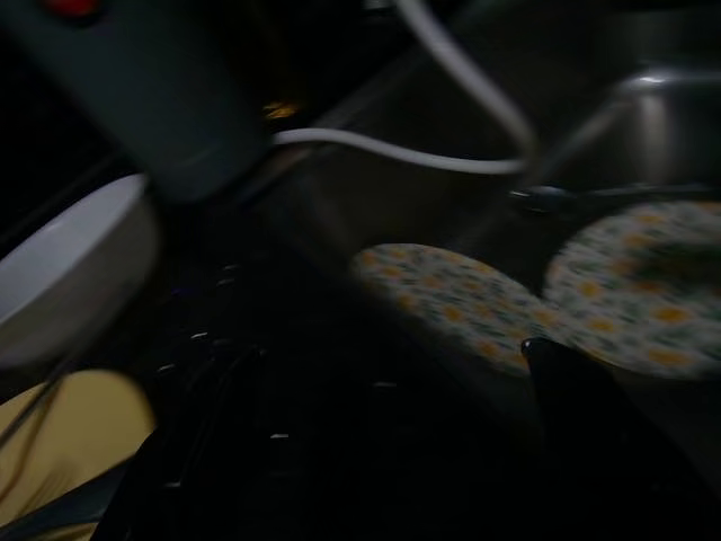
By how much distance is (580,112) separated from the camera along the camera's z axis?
19.26 inches

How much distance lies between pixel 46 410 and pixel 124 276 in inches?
3.19

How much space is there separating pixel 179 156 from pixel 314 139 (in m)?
0.11

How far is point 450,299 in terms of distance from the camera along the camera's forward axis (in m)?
0.41

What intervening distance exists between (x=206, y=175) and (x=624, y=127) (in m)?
0.42

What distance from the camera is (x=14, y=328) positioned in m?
0.23

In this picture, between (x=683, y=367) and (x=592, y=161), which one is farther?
(x=592, y=161)

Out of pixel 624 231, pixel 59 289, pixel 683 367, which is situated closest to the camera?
pixel 59 289

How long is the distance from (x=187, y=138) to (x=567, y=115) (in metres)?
0.39

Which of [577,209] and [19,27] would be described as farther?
[577,209]

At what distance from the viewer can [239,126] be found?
0.35 m

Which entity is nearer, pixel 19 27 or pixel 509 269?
pixel 19 27

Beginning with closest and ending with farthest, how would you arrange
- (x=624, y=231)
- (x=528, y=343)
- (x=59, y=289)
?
(x=528, y=343), (x=59, y=289), (x=624, y=231)

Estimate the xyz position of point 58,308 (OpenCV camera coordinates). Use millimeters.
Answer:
(-160, 19, 235)

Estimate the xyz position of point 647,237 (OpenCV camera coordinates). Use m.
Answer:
(0.244, -0.030, 0.387)

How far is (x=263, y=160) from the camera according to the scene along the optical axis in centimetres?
37.2

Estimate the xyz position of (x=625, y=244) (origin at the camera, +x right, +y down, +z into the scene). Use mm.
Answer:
(228, -24, 392)

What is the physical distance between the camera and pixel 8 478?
0.19 meters

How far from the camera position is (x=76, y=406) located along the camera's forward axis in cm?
19.4

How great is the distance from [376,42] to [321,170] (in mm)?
145

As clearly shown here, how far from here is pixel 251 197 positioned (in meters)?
0.37

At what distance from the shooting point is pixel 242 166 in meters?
0.36

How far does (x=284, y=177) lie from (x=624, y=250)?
0.30 metres
